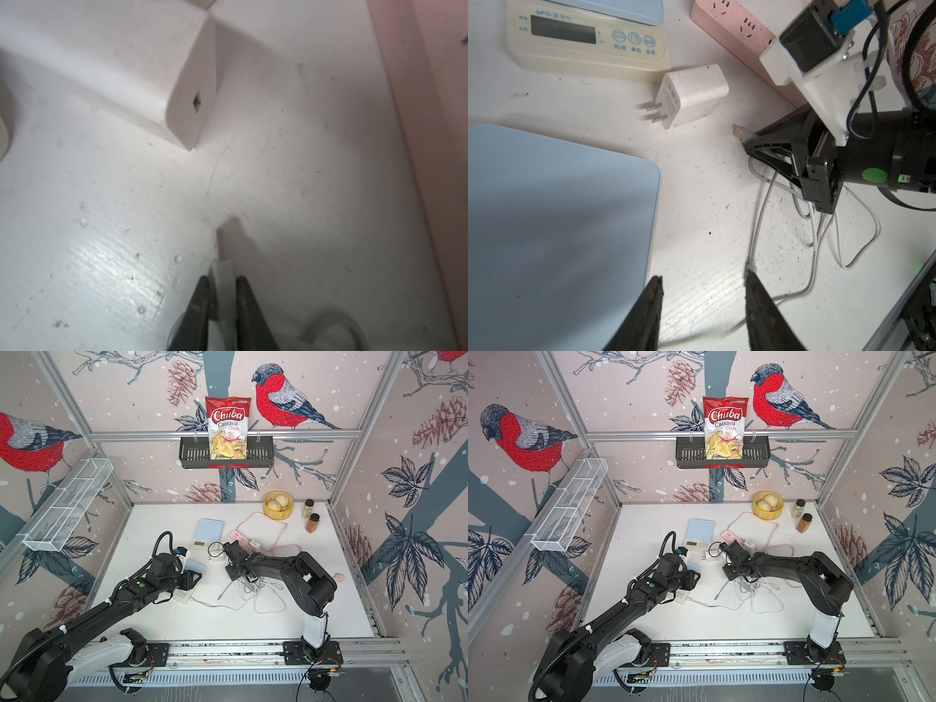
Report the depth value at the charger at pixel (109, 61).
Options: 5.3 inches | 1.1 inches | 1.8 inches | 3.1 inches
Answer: 1.8 inches
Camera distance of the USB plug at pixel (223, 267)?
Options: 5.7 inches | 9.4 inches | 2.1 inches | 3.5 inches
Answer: 3.5 inches
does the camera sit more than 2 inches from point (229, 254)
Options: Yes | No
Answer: Yes
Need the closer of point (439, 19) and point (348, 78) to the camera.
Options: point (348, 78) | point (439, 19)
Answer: point (439, 19)
